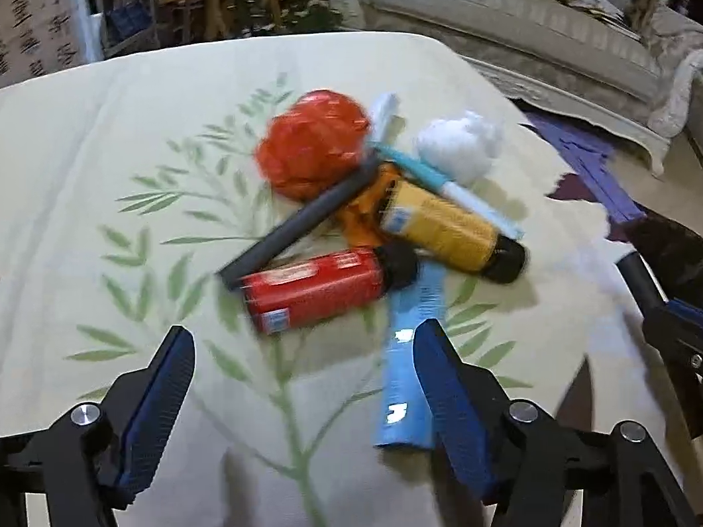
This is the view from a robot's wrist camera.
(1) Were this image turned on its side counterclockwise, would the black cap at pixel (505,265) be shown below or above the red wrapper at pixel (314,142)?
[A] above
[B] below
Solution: A
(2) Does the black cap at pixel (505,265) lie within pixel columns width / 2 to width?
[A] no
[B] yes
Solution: B
